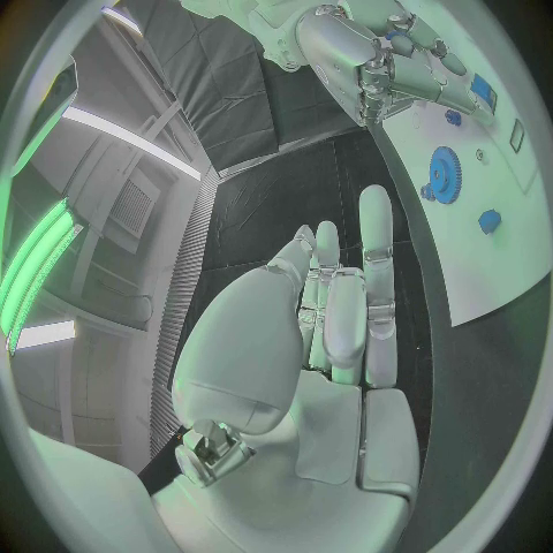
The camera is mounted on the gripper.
In the comparison between the point at (290, 125) and the point at (166, 311), the closer to the camera is the point at (290, 125).
Depth-wise, the point at (176, 271) exceeds the point at (370, 171) by 0.618 metres.
When the point at (413, 217) and the point at (281, 205) are compared by camera distance, the farther is the point at (281, 205).
The direct distance between the point at (290, 125) and the point at (370, 171) works out to 0.627 metres.
Seen from the camera, the point at (174, 335) lies at a depth of 1.108 metres.
A string stretched from the point at (176, 271) to the point at (281, 205) would measure 1.146 metres.
